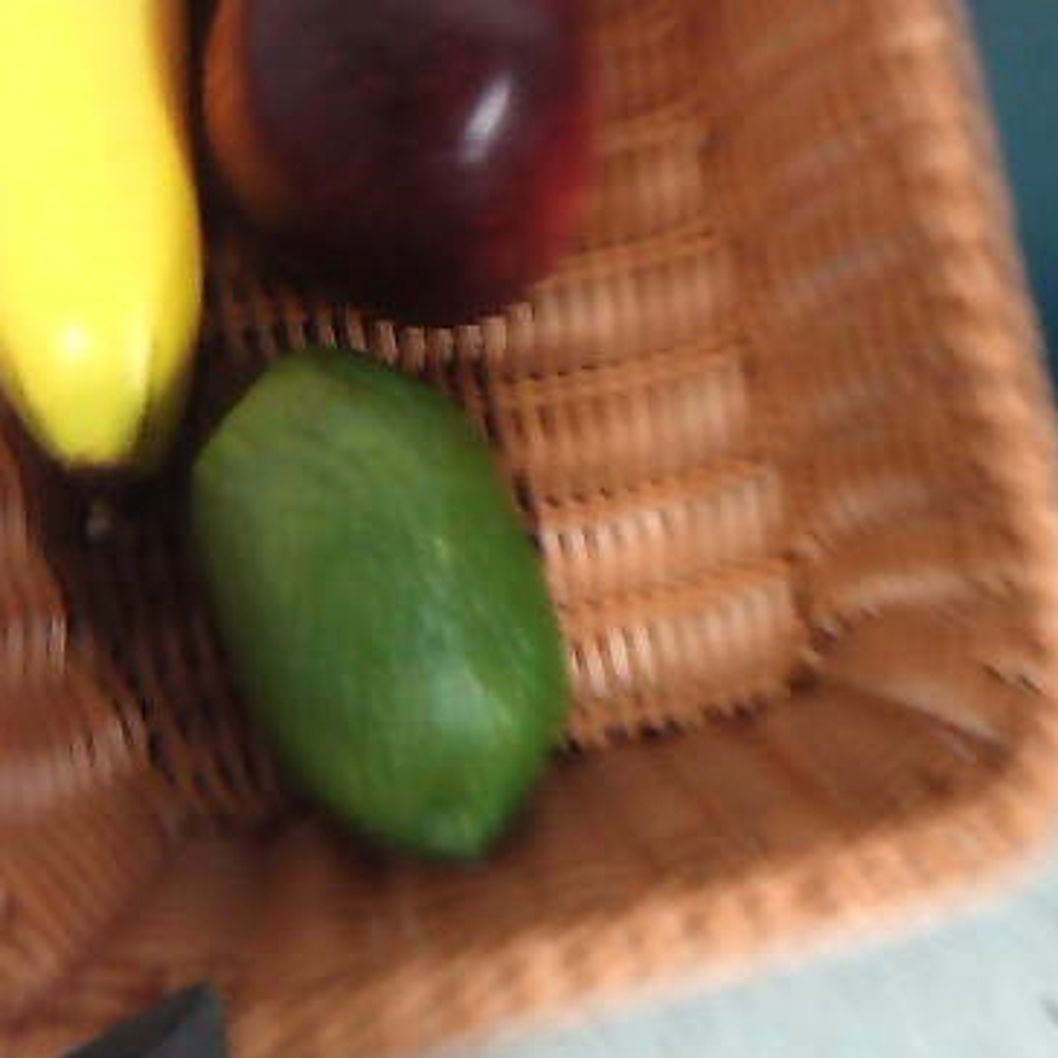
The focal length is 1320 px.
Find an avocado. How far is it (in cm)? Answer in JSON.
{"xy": [379, 594], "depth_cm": 19.7}
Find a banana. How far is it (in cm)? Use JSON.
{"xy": [62, 94], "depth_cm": 20.5}
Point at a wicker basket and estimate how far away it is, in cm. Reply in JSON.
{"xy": [771, 420], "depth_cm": 26.4}
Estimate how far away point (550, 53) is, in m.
0.208
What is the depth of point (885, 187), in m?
0.230
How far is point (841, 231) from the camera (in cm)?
24.0
